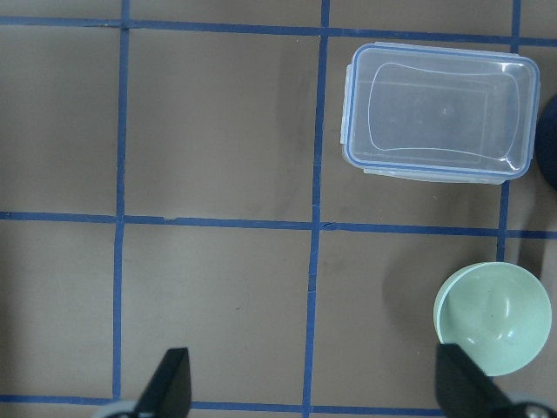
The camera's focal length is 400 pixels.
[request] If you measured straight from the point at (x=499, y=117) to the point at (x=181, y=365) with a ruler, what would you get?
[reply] about 42.2 centimetres
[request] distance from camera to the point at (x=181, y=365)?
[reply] about 13.3 centimetres
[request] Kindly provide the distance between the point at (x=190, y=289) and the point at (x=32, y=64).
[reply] about 33.6 centimetres
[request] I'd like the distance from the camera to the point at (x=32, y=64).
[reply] about 49.2 centimetres
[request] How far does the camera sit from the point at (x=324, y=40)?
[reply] about 49.4 centimetres
